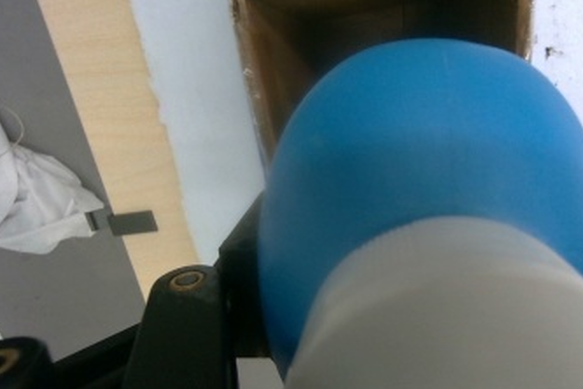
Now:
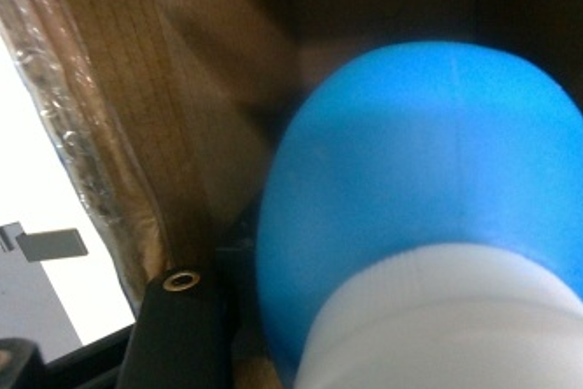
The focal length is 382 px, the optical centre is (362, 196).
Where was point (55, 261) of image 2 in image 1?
[133, 236]
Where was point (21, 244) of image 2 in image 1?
[110, 223]
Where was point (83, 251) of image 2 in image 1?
[154, 228]
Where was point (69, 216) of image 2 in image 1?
[147, 201]
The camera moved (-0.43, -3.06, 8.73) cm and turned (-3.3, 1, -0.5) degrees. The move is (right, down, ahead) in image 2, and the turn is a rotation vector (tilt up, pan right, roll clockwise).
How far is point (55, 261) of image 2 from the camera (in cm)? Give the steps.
In image 1: (133, 236)
Lens distortion: small
Corrected for the turn = (133, 236) rotated by (3.3, -1, 0.5) degrees = (125, 212)
Shift in x = 125 - 55 = 70 px
Pixels from centre = 125 - 362 = -237 px
Depth = (focal length * move right - pixels from centre * move ahead) / shift = (382 * (-0.43) - (-237) * 8.73) / 70 = (-164.26 - (-2069.01)) / 70 = 1904.75 / 70 = 27.2 cm
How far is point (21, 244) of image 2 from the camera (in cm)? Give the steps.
In image 1: (110, 223)
Lens distortion: small
Corrected for the turn = (110, 223) rotated by (3.3, -1, 0.5) degrees = (101, 199)
Shift in x = 101 - 21 = 80 px
Pixels from centre = 101 - 362 = -261 px
Depth = (focal length * move right - pixels from centre * move ahead) / shift = (382 * (-0.43) - (-261) * 8.73) / 80 = (-164.26 - (-2278.53)) / 80 = 2114.27 / 80 = 26.4 cm
